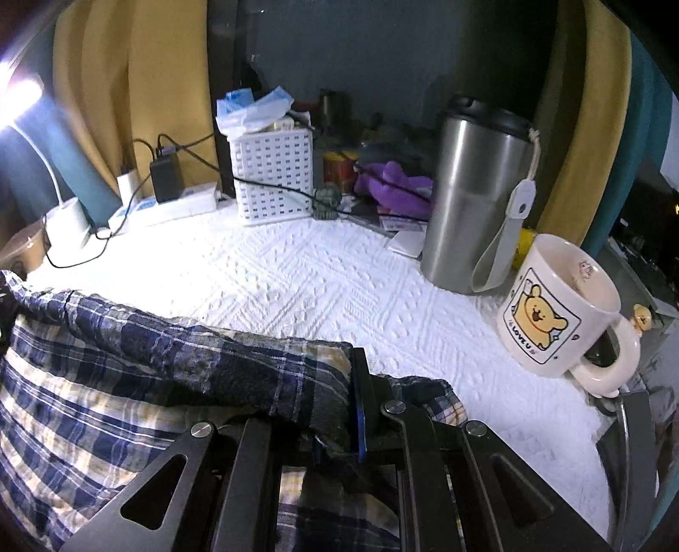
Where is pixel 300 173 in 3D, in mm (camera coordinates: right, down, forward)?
(-42, -137, 284)

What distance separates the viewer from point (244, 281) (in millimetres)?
235

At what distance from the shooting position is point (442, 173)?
179 millimetres

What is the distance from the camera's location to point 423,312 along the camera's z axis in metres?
0.214

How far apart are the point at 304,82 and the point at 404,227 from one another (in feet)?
0.926

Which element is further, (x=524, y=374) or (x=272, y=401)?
(x=524, y=374)

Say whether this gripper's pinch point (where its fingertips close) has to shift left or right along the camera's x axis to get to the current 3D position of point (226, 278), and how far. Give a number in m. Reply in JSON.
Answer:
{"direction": "left", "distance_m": 0.107}

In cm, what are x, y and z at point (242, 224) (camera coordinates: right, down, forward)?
(-11.9, -8.3, 30.8)

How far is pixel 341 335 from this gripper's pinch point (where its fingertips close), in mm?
66

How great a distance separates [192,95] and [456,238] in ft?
1.226

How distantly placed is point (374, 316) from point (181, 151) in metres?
0.353

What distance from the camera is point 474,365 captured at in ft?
0.568

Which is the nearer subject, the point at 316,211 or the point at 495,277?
the point at 495,277

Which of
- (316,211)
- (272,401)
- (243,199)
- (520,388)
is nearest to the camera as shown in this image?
(272,401)

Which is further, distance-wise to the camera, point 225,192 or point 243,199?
point 225,192

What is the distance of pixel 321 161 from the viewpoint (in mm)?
359

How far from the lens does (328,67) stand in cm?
29.9

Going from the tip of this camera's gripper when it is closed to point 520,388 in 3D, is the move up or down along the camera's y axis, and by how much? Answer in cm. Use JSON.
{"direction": "down", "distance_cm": 3.9}

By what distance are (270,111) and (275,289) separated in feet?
0.609

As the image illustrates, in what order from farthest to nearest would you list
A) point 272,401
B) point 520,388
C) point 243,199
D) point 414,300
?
point 243,199, point 414,300, point 520,388, point 272,401

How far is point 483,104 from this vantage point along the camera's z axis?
0.124 meters

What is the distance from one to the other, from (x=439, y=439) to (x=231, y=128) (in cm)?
31.8

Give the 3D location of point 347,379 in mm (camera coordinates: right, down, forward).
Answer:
(4, 33, 94)

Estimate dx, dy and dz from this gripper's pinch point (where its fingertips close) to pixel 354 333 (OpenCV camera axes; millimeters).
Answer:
(13, -3, 67)

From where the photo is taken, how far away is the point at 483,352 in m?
0.182

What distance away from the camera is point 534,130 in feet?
0.378

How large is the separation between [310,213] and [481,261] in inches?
8.60
